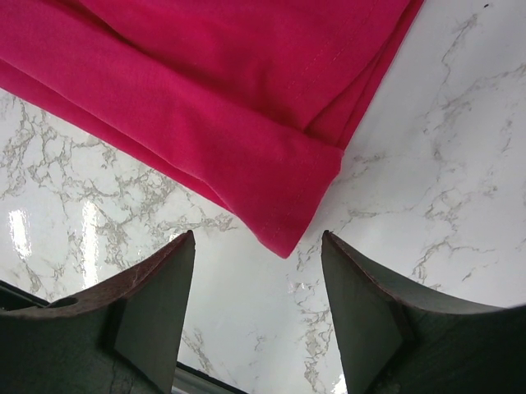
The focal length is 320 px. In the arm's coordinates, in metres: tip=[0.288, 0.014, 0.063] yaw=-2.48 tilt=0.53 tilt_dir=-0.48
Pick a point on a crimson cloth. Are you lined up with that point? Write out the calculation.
Crimson cloth: at (242, 98)
Going straight down, the gripper lands at: (270, 216)
Offset right in the image ≈ -0.018 m
Offset up in the image ≈ 0.061 m
Image right, in the arm's axes = (cos(yaw), sin(yaw)) = (cos(-2.48), sin(-2.48)) = (-0.789, -0.614)
Image up, in the arm's axes = (-sin(yaw), cos(yaw)) = (0.614, -0.789)
Move = offset right × image right + offset up × image up = -0.018 × (-0.789, -0.614) + 0.061 × (0.614, -0.789) = (0.052, -0.037) m
Target = tip + move = (0.288, 0.014) + (0.052, -0.037) = (0.340, -0.023) m
Length of the move = √(0.052² + (-0.037)²) = 0.064 m
Lined up (within 0.02 m)? 0.064 ≥ 0.02, so no
